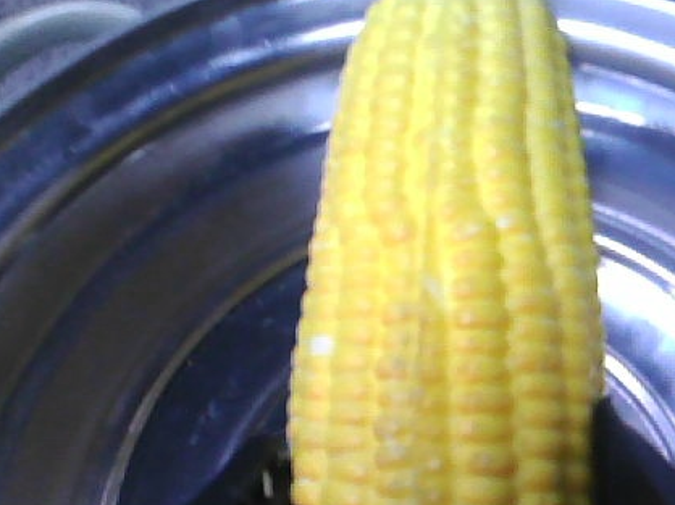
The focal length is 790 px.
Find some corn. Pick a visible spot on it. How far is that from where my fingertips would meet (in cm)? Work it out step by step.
Where the fingertips would meet: at (446, 491), depth ~ 11.7 cm
Corn: at (448, 376), depth ~ 9.0 cm
Ahead = object depth - fingertip depth = 9.0 - 11.7 = -2.7 cm
Right of the fingertips ~ 0.0 cm
Down from the fingertips ~ -2.0 cm
Total distance = sqrt(ahead**2 + right**2 + down**2) = sqrt((-2.7)**2 + 0.0**2 + (-2.0)**2) = 3.4 cm
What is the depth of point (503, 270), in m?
0.10
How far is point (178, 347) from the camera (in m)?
0.20
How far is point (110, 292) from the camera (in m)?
0.19
